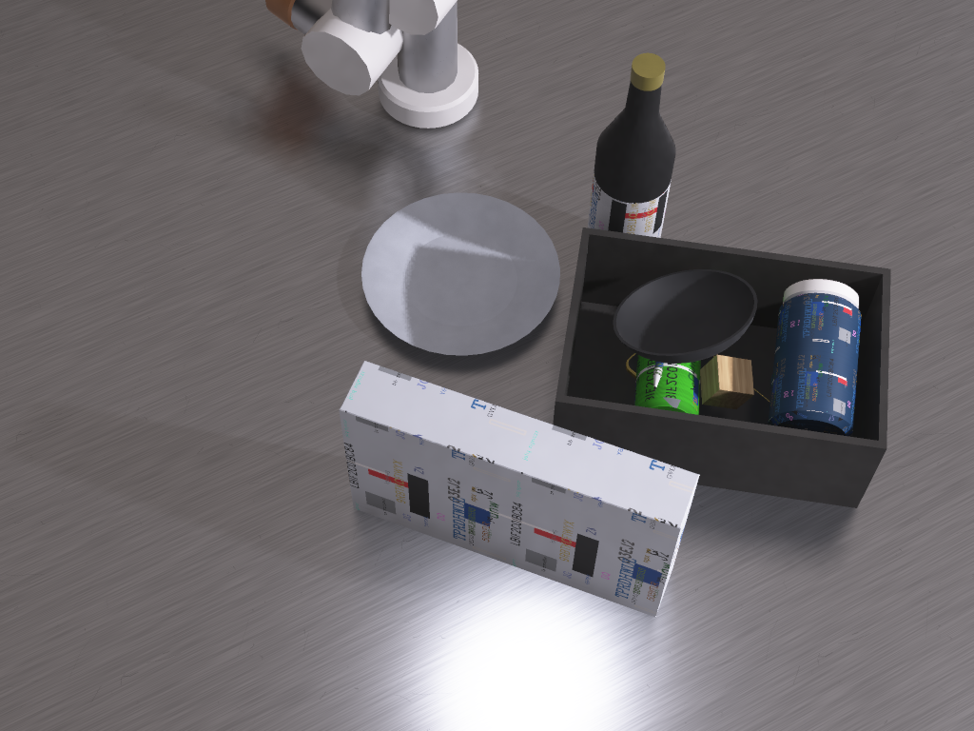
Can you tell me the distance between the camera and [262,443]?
147.1cm

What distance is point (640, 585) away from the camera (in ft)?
4.380

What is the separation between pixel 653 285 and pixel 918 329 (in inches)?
11.88

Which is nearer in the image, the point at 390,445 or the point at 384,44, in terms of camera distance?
the point at 390,445

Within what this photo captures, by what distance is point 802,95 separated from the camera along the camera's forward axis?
171.6 centimetres

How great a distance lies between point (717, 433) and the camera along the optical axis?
4.472 feet

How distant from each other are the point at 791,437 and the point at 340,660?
0.455 metres

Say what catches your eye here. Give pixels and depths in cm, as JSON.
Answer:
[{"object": "bowl", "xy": [686, 315], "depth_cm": 144.8}, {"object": "jar", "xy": [816, 358], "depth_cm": 137.3}]

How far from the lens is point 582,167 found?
1658mm

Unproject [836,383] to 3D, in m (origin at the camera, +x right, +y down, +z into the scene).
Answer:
(0.320, 0.016, 1.365)

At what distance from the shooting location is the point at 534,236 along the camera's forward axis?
1588 millimetres

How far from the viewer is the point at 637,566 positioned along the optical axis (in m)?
1.305

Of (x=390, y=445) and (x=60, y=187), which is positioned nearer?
(x=390, y=445)

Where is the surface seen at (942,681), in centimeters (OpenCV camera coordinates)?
(41.2, 28.5, 135.1)

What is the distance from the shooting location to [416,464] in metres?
1.303

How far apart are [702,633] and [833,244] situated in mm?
476

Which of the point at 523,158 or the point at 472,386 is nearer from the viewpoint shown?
the point at 472,386

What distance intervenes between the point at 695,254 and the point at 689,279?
0.084 ft
